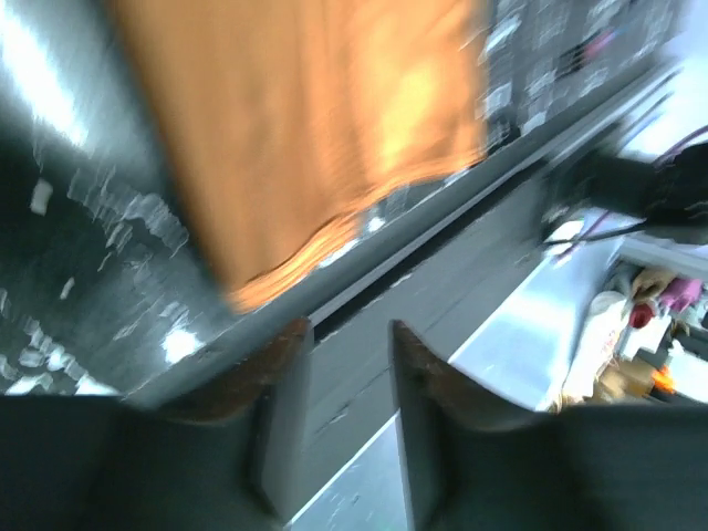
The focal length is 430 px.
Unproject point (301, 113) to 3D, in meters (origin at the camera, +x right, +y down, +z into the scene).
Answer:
(-0.022, -0.062, 0.172)

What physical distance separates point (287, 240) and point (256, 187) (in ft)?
0.093

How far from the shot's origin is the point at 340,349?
25.8 cm

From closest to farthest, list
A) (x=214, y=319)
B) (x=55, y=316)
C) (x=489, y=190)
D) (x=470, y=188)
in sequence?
(x=55, y=316)
(x=214, y=319)
(x=470, y=188)
(x=489, y=190)

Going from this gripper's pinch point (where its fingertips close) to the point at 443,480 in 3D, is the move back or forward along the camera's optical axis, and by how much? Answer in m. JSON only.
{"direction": "back", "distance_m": 0.080}

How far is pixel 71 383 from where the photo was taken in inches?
5.94

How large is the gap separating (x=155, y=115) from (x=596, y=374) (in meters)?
0.935

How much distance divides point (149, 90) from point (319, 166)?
0.240ft

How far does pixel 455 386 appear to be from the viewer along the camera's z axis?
86 millimetres

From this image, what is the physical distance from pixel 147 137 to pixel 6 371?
86 millimetres

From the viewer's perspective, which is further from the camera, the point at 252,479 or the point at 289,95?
the point at 289,95

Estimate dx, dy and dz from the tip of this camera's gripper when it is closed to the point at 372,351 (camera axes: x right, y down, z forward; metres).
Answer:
(0.013, 0.034, 0.134)

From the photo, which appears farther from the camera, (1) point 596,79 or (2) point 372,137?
(1) point 596,79

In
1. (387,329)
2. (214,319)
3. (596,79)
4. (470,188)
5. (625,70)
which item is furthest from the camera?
(625,70)

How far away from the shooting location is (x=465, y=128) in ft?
0.804

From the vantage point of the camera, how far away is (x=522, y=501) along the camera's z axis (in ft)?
0.153

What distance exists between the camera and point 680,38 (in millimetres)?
574

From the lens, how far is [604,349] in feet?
2.638

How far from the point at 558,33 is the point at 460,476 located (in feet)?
1.187

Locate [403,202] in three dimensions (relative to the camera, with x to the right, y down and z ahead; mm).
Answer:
(28, -39, 256)

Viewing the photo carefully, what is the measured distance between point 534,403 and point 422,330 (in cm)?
50.9

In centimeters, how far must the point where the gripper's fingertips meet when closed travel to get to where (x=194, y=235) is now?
7.0

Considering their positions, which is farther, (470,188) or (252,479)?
(470,188)

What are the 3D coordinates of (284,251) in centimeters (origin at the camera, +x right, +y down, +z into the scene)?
(-3.0, -0.8, 18.6)

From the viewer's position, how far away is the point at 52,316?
13.9cm

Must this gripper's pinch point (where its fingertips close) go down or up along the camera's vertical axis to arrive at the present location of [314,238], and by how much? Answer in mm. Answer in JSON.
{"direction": "up", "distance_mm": 33}

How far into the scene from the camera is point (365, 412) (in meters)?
0.303
